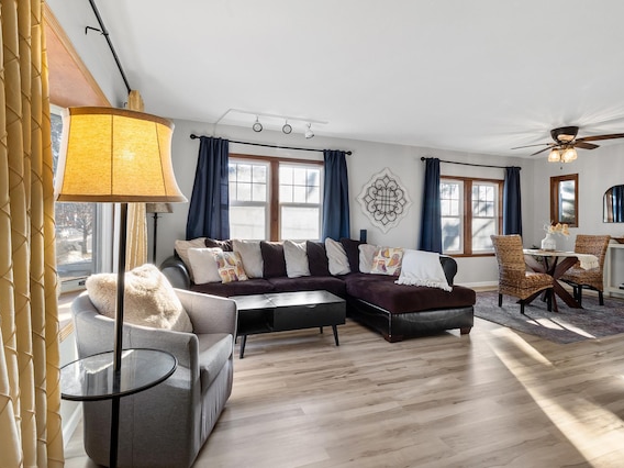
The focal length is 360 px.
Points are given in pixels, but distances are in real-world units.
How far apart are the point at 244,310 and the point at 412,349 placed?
151cm

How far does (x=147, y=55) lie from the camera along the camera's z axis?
281cm

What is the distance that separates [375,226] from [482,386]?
3.42 m

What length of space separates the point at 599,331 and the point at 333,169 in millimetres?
3627

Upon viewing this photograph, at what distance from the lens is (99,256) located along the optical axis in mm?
3025

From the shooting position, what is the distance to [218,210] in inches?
182

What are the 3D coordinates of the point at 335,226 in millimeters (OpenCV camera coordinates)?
(341, -104, 5174)

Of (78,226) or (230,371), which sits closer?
(230,371)

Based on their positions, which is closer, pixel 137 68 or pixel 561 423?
pixel 561 423

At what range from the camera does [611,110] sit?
12.9ft

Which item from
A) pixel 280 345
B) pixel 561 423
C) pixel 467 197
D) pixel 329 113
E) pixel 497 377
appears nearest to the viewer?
pixel 561 423

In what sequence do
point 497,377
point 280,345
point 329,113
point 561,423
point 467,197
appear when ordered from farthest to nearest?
point 467,197 > point 329,113 > point 280,345 > point 497,377 > point 561,423

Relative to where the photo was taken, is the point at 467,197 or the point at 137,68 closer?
the point at 137,68

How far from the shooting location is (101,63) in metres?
2.53

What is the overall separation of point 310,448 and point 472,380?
1379 mm

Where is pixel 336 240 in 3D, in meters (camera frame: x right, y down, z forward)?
(0.36, 0.09, 5.20)

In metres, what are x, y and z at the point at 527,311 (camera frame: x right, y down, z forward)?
(2.71, 0.97, 4.49)

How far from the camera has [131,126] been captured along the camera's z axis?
1.13m

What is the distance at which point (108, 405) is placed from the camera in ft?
5.16

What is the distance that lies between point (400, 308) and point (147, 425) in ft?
7.63

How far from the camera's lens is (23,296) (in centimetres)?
89

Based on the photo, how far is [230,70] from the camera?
309 centimetres

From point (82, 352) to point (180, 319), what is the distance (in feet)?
1.76
